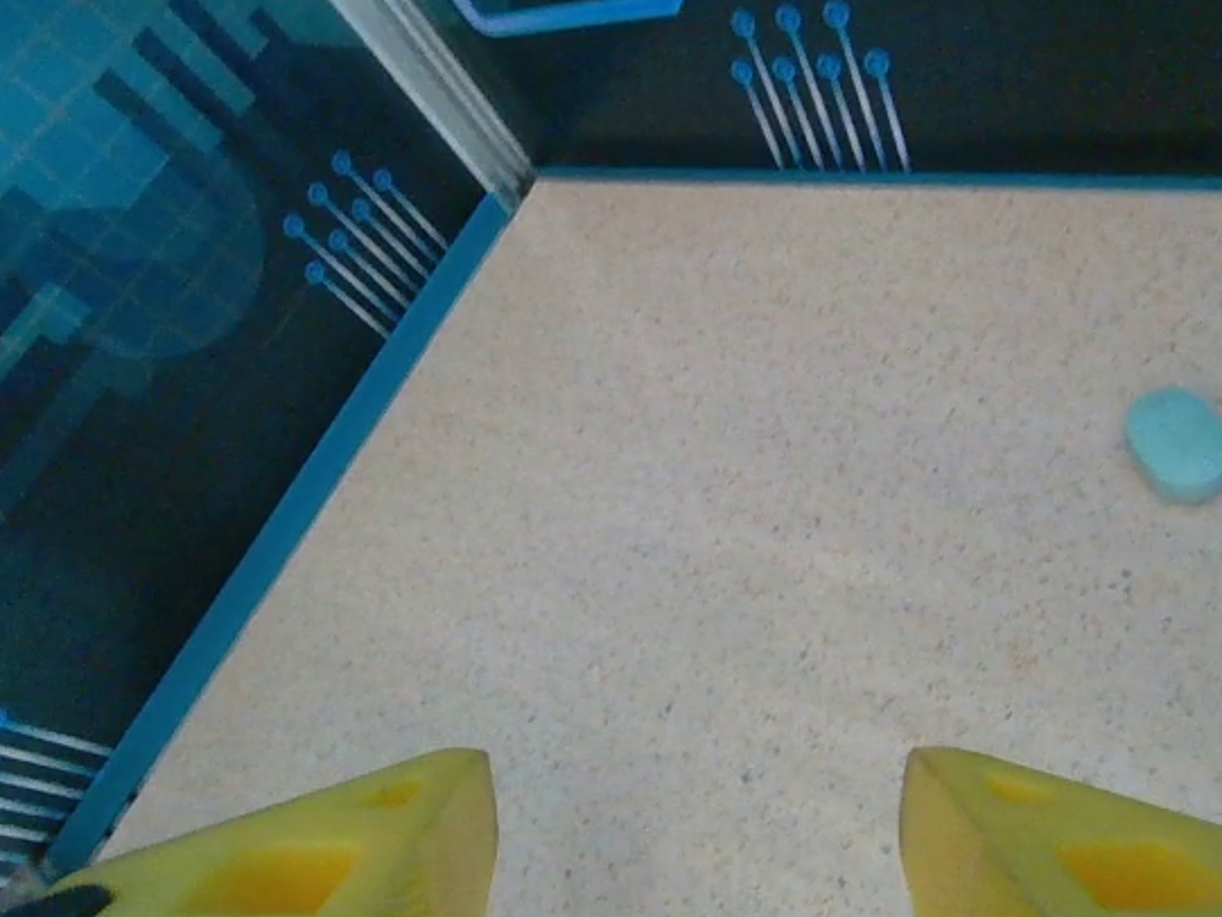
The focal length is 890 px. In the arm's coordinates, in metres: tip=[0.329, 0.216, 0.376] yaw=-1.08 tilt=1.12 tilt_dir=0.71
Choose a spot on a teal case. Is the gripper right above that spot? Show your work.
Teal case: at (1177, 448)
Going straight down, the gripper lands: below the picture
Error right in the picture ≈ 0.113 m
Error up in the picture ≈ 0.231 m
Picture right, in the arm's axes = (cos(yaw), sin(yaw)) = (cos(-1.08), sin(-1.08)) = (0.471, -0.882)
Picture up, in the arm's axes = (-sin(yaw), cos(yaw)) = (0.882, 0.471)
Move = error right · picture right + error up · picture up = 0.113 · (0.471, -0.882) + 0.231 · (0.882, 0.471) = (0.257, 0.009) m
New position = tip + move = (0.329, 0.216) + (0.257, 0.009) = (0.586, 0.225) m
Length of the move = √(0.257² + 0.009²) = 0.257 m
Lined up (within 0.02 m)? 0.257 ≥ 0.02, so no
